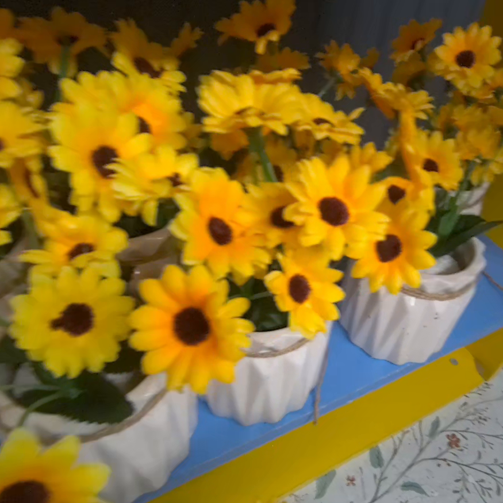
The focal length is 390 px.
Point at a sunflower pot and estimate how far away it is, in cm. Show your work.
Location: (401, 326)
Opposite edges: (347, 331), (474, 292)
Size in the image = √((474 - 347)² + (331 - 292)²) = 133 px
Actual size ≈ 9.1 cm
Depth = focal length × actual size / size in the image = 390 × 9.1 / 133 = 26.7 cm
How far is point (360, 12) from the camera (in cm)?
51.2
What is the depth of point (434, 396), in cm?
43.6
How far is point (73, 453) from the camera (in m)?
0.09
